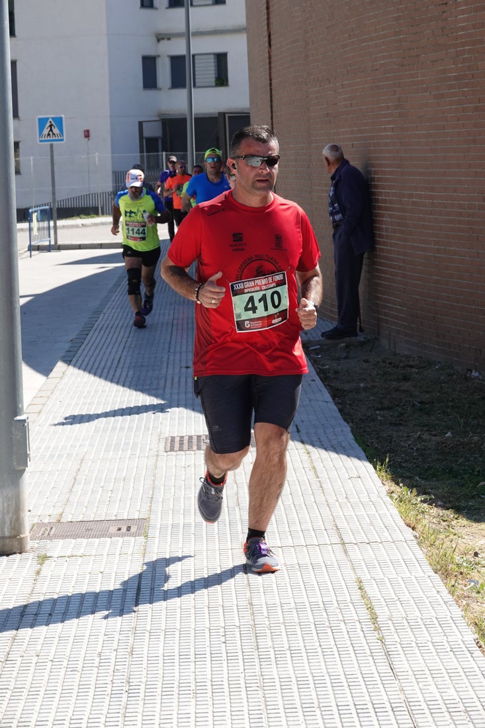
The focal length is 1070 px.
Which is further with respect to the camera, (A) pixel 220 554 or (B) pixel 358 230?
(B) pixel 358 230

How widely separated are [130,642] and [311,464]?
2.61 meters

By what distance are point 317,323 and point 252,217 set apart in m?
8.28

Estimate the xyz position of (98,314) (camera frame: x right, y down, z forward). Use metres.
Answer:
(-1.98, -0.68, 14.62)

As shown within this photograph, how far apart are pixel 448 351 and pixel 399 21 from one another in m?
3.13

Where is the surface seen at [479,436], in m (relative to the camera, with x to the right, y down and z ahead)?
(1.67, 0.51, 7.52)

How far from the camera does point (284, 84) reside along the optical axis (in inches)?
566

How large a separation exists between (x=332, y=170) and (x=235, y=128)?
4015 cm

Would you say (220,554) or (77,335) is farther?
(77,335)

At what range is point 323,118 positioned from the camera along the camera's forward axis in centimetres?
1255

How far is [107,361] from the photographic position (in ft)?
35.5

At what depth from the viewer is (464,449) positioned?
287 inches

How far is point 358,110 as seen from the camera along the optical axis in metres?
11.2

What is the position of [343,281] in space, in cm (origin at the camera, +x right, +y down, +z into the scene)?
(108, -88, 1144)

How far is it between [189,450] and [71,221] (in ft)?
105

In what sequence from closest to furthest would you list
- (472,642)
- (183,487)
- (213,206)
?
(472,642)
(213,206)
(183,487)

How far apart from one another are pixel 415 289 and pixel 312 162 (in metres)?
3.71

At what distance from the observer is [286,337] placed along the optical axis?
504cm

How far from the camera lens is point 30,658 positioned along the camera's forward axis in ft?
13.9

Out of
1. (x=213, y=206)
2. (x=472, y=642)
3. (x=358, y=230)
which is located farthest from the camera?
(x=358, y=230)

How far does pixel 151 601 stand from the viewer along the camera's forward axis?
4734 mm

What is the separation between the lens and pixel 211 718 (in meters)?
3.73

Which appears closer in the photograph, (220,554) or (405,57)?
(220,554)
